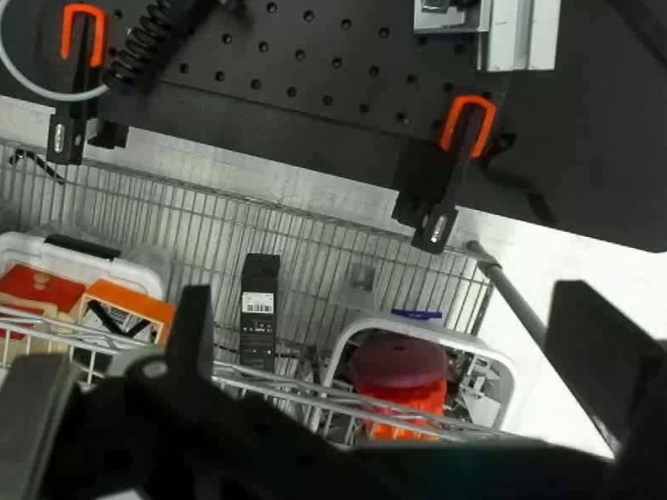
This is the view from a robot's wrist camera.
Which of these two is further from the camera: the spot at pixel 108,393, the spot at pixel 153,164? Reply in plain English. The spot at pixel 153,164 is further away.
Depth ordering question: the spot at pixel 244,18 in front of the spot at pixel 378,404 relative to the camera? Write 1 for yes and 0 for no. 1
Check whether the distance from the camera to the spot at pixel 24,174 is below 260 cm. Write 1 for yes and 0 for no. 1
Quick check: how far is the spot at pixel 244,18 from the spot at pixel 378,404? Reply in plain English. Roughly 33.4 cm.
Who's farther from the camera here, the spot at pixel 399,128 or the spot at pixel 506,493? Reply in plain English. The spot at pixel 399,128 is the farther one.
